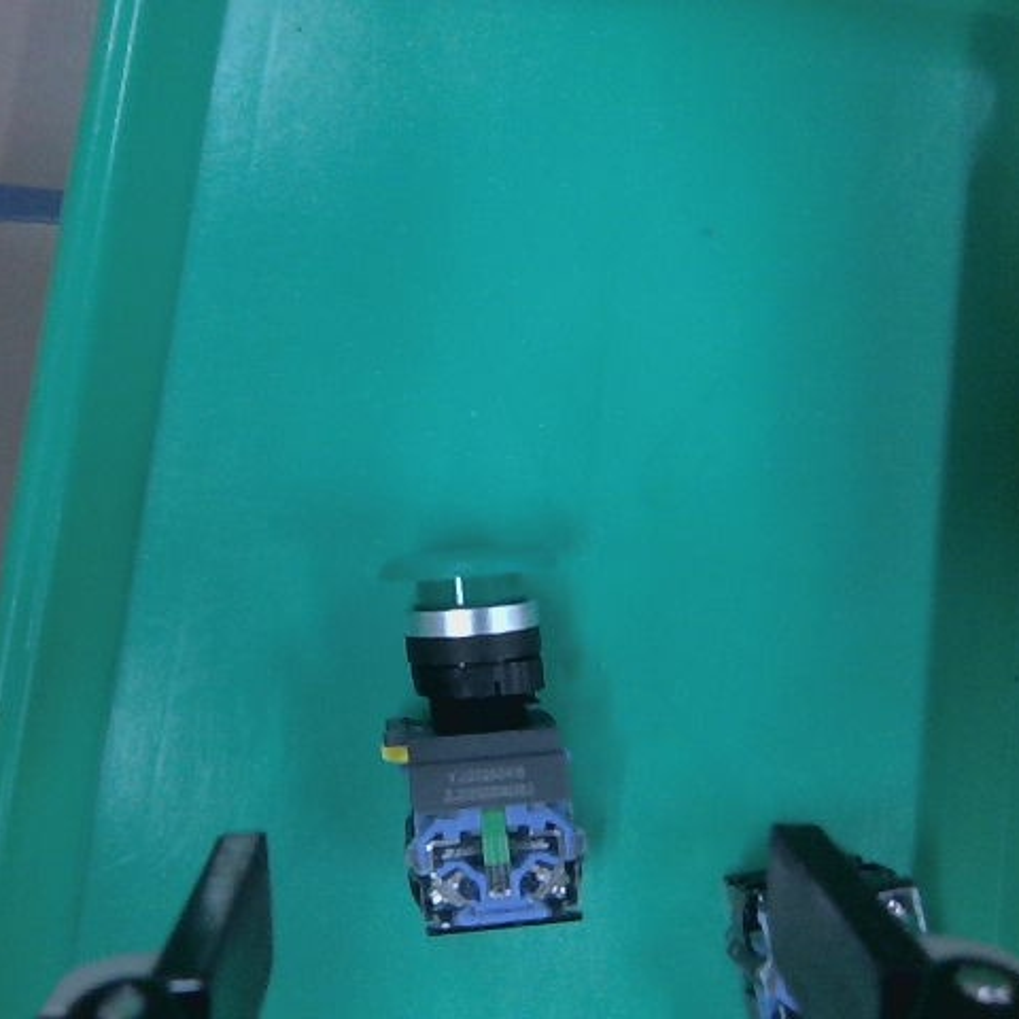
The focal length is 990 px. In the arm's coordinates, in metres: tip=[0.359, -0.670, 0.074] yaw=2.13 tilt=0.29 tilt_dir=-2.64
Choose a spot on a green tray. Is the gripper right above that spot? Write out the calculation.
Green tray: pixel (707, 302)
Going straight down, the gripper lands at: (497, 827)
Gap right in the image ≈ 0.056 m
Gap up in the image ≈ 0.120 m
Image right, in the arm's axes = (cos(yaw), sin(yaw)) = (cos(2.13), sin(2.13)) = (-0.531, 0.848)
Image up, in the arm's axes = (-sin(yaw), cos(yaw)) = (-0.848, -0.531)
Move = gap right * image right + gap up * image up = 0.056 * (-0.531, 0.848) + 0.120 * (-0.848, -0.531) = (-0.131, -0.016) m
Target = tip + move = (0.359, -0.670) + (-0.131, -0.016) = (0.228, -0.686) m
Length of the move = sqrt((-0.131)^2 + (-0.016)^2) = 0.132 m
Lined up (within 0.02 m)? 0.132 >= 0.02, so no
